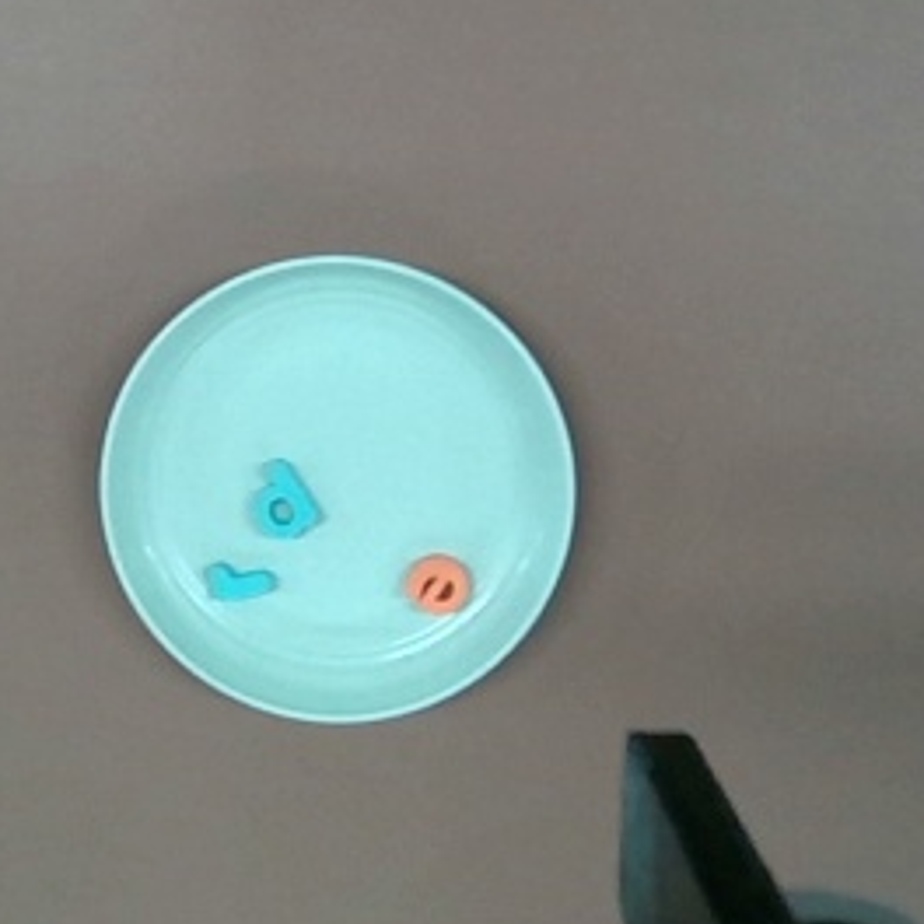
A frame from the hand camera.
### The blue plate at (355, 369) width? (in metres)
0.198

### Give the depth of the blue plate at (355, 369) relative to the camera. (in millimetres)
581

